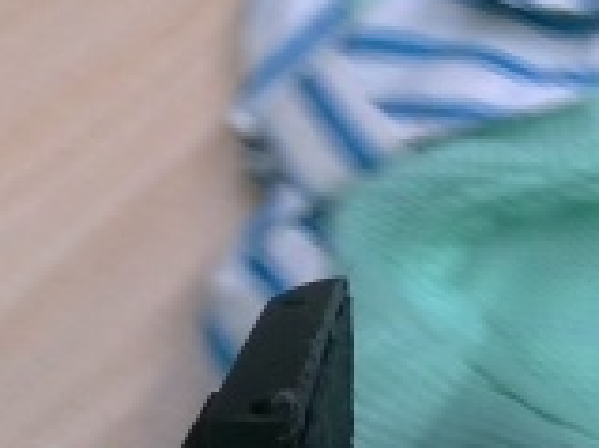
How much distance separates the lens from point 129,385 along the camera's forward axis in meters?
0.156

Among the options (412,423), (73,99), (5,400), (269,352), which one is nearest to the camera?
(269,352)

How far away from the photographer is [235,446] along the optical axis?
0.235 ft

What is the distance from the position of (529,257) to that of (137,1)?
10.8cm

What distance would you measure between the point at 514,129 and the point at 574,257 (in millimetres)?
28

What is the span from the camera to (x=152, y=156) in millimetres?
179

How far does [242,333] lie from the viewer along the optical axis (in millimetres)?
149

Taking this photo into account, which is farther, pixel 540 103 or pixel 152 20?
pixel 152 20

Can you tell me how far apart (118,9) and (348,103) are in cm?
7.2

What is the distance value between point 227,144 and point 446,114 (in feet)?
0.177

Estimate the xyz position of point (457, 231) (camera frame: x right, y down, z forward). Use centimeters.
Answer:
(2.9, 0.1, 14.7)

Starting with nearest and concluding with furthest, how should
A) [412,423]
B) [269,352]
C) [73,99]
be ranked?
[269,352] → [412,423] → [73,99]

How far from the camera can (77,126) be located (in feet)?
0.601

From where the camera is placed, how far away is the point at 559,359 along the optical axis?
0.474 ft

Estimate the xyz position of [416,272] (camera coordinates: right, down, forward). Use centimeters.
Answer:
(2.1, 0.9, 14.7)

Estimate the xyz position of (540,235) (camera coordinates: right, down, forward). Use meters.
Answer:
(0.046, 0.002, 0.151)

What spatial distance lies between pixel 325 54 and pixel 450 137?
3.1cm

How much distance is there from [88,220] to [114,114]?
0.083 feet

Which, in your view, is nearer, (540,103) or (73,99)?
(540,103)

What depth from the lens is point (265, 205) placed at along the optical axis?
0.169 m

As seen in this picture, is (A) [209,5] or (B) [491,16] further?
(A) [209,5]

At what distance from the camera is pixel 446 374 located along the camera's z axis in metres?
0.138

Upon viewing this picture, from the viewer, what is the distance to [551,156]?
13.9 centimetres
